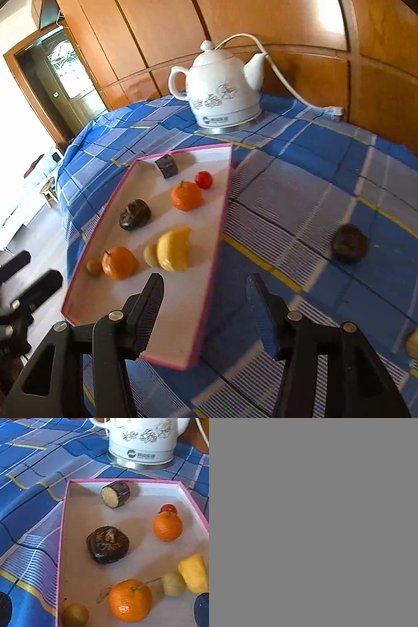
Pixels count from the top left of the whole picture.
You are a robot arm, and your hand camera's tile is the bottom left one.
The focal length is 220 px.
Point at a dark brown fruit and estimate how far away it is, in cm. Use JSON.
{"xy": [107, 544], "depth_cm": 24.2}
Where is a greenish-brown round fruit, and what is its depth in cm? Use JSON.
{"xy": [74, 616], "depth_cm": 18.1}
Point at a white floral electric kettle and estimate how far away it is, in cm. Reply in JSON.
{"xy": [142, 427], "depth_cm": 38.1}
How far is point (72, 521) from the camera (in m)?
0.30
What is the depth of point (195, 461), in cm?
49.9
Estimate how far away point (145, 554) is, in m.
0.27
